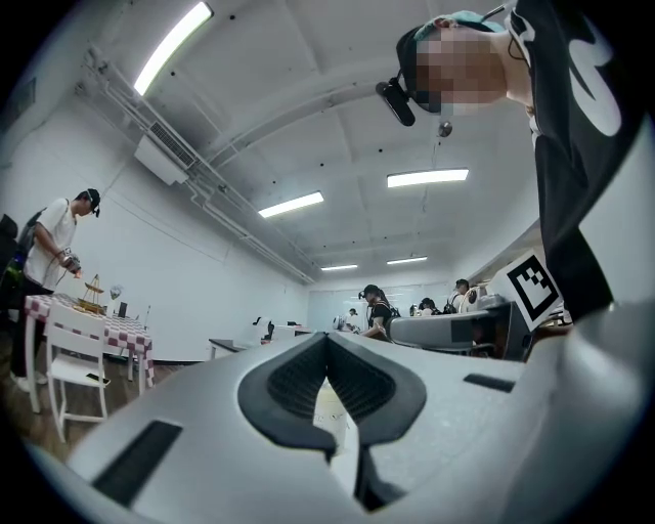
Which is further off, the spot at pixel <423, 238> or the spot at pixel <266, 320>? the spot at pixel <423, 238>
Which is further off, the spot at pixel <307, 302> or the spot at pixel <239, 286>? the spot at pixel <307, 302>
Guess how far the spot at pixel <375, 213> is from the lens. 3.68 m
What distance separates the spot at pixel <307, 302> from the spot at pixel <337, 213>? 3.74 m
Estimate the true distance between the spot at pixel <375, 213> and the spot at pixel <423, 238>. 2.19 m
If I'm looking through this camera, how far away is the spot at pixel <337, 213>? 3.76 m
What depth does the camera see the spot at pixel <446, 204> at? 3.07 m
